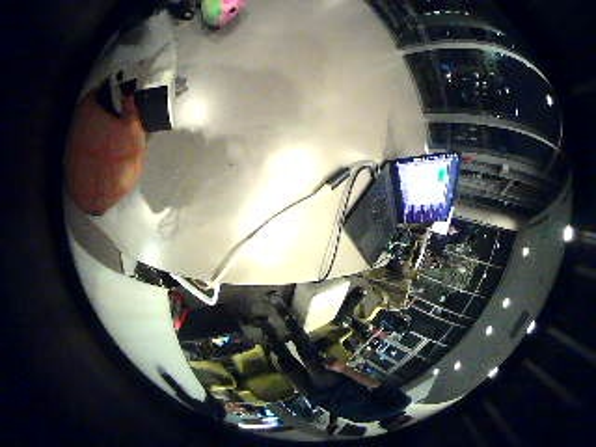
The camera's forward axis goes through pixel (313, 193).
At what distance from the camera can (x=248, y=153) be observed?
177 mm

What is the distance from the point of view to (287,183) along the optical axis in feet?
0.73

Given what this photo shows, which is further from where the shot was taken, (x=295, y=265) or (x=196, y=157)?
(x=295, y=265)

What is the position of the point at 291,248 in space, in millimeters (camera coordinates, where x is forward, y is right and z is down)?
(251, -47, 120)

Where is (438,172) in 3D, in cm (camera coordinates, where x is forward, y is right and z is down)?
(34.3, 38.4, -4.4)

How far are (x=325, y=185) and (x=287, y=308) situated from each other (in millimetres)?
1559

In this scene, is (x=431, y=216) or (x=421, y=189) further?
(x=431, y=216)

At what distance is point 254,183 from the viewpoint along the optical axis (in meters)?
0.19

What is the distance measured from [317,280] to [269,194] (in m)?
0.27

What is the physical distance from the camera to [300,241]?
10.35 inches

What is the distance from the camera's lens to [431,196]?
16.30 inches

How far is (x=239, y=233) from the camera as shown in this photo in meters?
0.18

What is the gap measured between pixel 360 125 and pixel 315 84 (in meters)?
0.15

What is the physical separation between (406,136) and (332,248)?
56.4 cm

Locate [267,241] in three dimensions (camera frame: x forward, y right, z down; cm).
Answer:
(21.7, -8.2, 9.2)

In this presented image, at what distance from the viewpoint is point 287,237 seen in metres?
0.24

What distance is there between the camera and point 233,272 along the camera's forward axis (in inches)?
7.22

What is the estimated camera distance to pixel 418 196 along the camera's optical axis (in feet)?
1.45

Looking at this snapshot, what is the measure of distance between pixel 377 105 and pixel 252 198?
0.41m

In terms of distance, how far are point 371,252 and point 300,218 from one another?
36.2 cm

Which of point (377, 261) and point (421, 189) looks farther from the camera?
point (377, 261)

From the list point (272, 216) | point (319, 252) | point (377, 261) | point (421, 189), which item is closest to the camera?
point (272, 216)

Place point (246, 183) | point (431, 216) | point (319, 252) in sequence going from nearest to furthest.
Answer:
point (246, 183) < point (319, 252) < point (431, 216)
